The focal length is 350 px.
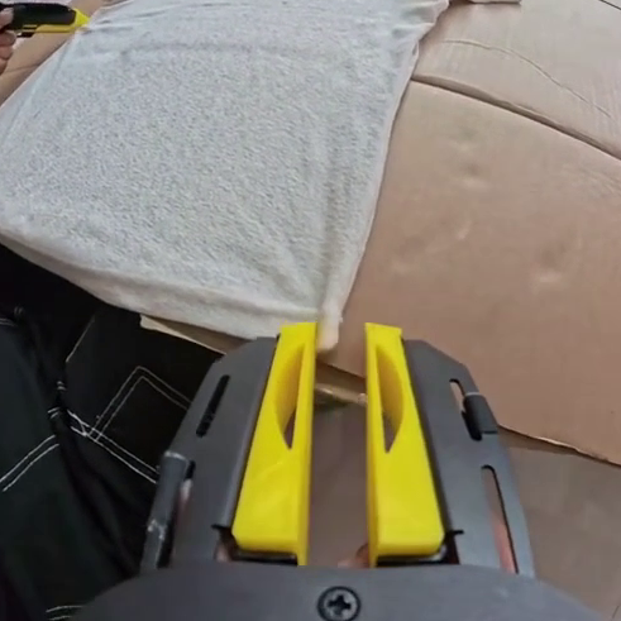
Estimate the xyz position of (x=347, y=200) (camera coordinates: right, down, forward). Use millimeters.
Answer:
(25, -77, 241)

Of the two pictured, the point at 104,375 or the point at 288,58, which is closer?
the point at 104,375

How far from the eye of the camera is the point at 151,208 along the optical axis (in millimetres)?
270

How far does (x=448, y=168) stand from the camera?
0.250 meters

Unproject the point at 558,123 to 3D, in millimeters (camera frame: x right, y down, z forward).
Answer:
(226, -180, 257)

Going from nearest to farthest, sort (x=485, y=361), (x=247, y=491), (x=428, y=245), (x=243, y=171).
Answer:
(x=247, y=491)
(x=485, y=361)
(x=428, y=245)
(x=243, y=171)

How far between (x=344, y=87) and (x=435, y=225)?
0.157 metres

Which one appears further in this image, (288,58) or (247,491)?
(288,58)

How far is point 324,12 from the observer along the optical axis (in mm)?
339

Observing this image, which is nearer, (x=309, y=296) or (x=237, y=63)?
(x=309, y=296)

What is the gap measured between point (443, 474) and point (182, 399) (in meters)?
0.240

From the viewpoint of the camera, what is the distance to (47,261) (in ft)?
0.926

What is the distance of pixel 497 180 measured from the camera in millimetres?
243

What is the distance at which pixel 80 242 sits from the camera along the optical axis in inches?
10.69

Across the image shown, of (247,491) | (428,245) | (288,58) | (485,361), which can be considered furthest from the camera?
(288,58)

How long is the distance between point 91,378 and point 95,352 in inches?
0.88

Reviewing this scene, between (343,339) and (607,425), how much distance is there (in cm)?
19.5

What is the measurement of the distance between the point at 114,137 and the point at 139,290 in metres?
0.185

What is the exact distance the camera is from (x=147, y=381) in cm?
25.9

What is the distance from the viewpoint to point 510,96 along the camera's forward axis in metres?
0.272

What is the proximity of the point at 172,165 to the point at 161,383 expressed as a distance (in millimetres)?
180

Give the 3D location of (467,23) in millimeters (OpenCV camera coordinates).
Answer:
(177, -346, 320)

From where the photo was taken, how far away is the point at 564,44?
11.91 inches
